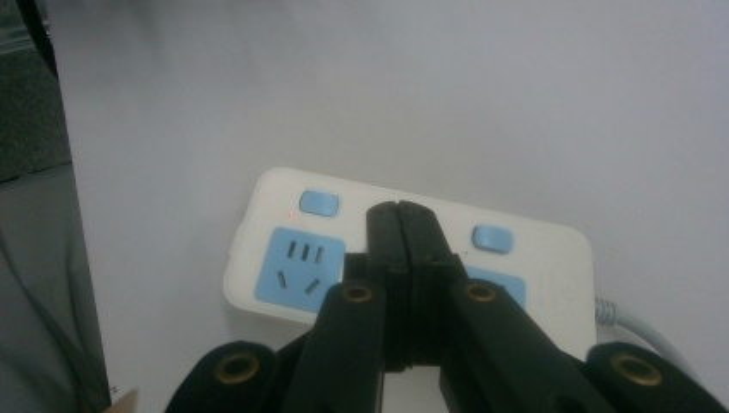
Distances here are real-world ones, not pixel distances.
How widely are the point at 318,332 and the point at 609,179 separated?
237 mm

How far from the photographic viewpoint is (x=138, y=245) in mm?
193

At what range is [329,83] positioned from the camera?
242 millimetres

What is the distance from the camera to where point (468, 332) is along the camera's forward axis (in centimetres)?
6.4

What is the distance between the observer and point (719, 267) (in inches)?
8.47

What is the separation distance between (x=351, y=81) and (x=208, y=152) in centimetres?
10.0

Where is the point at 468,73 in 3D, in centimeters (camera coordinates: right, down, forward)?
(7.2, -9.1, 25.5)

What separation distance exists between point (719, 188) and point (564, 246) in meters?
0.143

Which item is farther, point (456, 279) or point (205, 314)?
point (205, 314)

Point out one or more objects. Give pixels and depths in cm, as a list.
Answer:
- strip (631,326): 18.3 cm

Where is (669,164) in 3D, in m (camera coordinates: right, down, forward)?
(0.198, -0.027, 0.240)

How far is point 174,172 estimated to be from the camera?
0.210m

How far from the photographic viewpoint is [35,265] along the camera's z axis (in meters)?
0.220

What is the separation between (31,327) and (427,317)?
25.2 cm

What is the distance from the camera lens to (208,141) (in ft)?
0.719

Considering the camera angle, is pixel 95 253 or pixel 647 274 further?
pixel 647 274

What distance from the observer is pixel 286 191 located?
0.591ft
